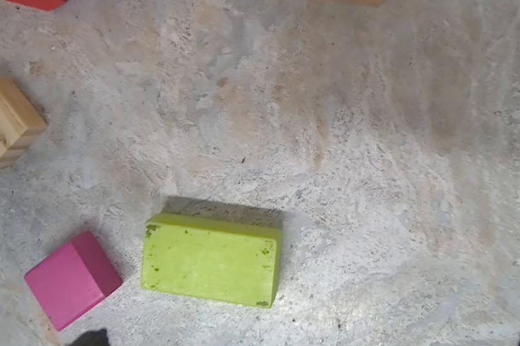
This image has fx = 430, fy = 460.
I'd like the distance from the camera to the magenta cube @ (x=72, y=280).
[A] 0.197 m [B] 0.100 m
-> A
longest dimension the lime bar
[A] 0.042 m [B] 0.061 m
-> B
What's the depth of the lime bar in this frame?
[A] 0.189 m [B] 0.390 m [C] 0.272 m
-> A
